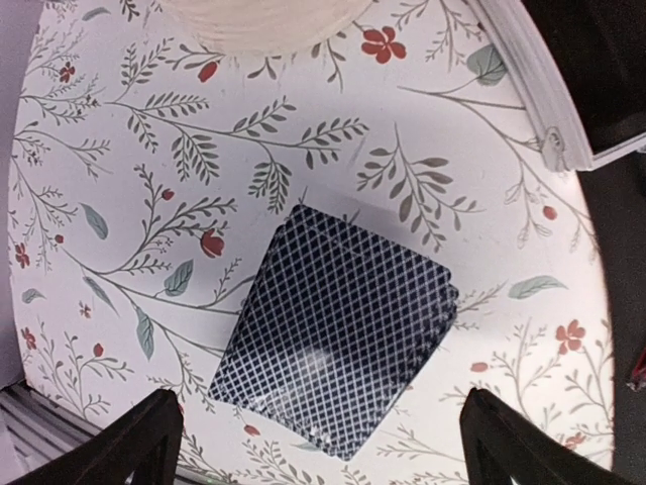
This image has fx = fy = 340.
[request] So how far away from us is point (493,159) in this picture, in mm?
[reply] approximately 130 mm
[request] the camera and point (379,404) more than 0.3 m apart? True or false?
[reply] false
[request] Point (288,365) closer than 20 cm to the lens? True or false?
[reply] true
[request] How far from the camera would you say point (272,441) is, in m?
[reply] approximately 0.162 m
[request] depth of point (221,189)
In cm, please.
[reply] approximately 14.7 cm
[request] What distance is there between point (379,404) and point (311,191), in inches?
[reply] approximately 3.6 in
